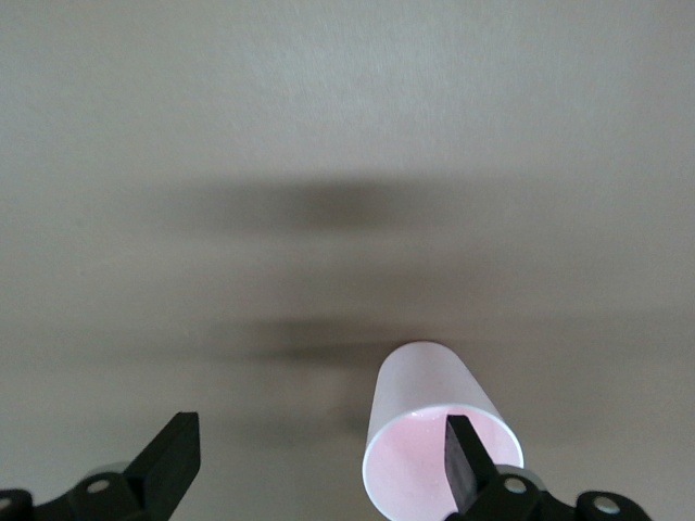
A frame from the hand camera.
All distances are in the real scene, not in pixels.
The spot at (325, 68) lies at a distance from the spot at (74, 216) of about 173 millimeters.
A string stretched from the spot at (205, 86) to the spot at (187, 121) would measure 22 millimeters.
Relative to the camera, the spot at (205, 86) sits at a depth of 228 millimeters.
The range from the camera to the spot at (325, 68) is 224 millimeters.
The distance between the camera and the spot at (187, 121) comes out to 234 millimeters.
